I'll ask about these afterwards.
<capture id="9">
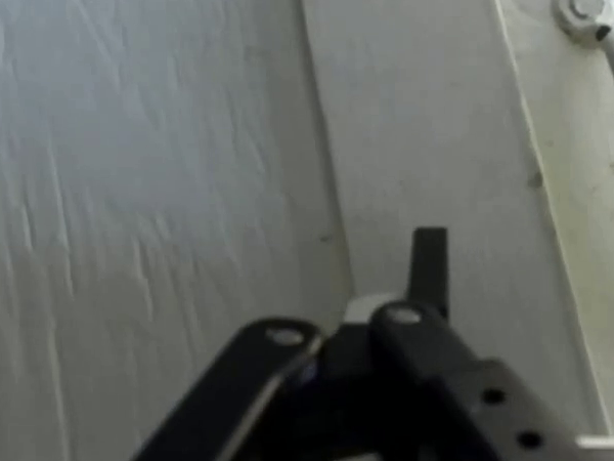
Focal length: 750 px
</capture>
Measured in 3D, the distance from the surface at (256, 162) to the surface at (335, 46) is 35 millimeters.
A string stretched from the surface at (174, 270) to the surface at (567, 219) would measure 95 millimeters.
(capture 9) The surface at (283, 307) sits 182 millimeters from the camera.
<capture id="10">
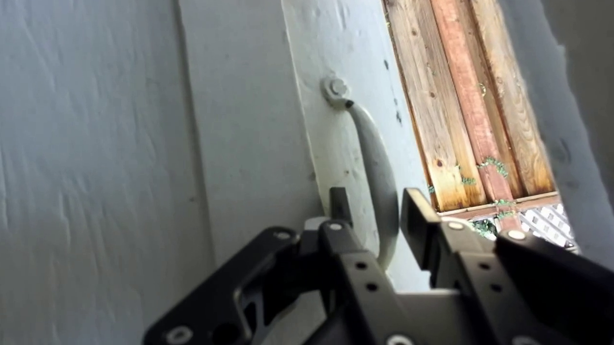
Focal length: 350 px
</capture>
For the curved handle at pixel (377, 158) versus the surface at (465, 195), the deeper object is the surface at (465, 195).
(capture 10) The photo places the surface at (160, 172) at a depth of 144 millimeters.
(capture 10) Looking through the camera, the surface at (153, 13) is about 157 millimeters away.
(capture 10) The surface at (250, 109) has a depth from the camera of 159 millimeters.
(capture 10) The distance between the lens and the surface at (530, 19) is 124 millimeters.
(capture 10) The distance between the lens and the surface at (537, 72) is 128 millimeters.
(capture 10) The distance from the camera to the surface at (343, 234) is 121 millimeters.
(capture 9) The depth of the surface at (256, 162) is 191 millimeters.
